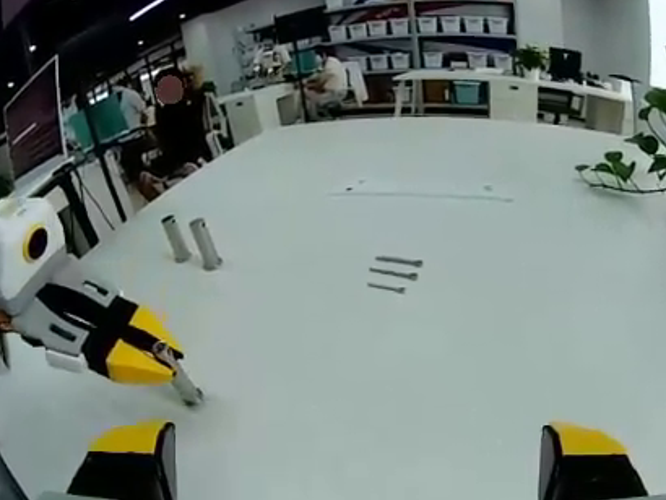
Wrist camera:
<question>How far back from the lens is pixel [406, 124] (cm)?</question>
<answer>92.9 cm</answer>
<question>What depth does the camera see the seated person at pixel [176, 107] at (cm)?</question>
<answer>225.5 cm</answer>
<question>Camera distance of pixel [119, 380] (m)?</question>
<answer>0.187 m</answer>
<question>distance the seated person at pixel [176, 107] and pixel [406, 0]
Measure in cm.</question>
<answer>372.6 cm</answer>
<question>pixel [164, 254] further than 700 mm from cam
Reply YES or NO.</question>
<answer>NO</answer>
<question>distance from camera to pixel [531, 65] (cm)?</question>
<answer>237.1 cm</answer>
